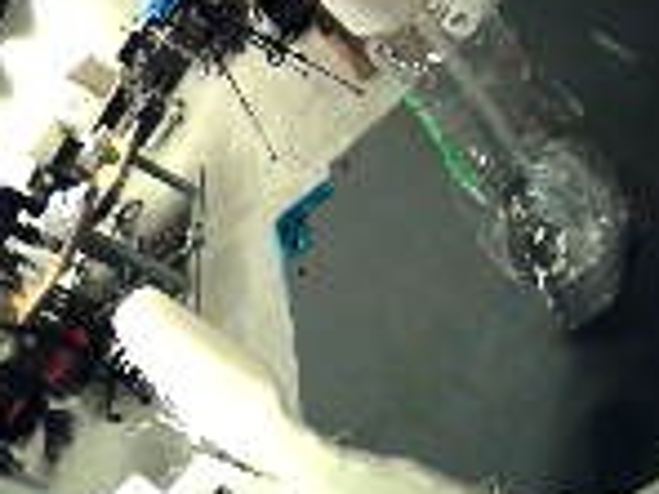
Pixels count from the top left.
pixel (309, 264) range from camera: 0.37 meters
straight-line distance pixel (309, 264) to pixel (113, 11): 5.55 meters
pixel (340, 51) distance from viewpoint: 1.50 meters
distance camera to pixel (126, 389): 1.89 meters
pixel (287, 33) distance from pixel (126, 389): 2.78 meters
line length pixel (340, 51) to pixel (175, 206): 1.83 meters
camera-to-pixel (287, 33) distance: 2.27 meters
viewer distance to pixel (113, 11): 3.47 meters
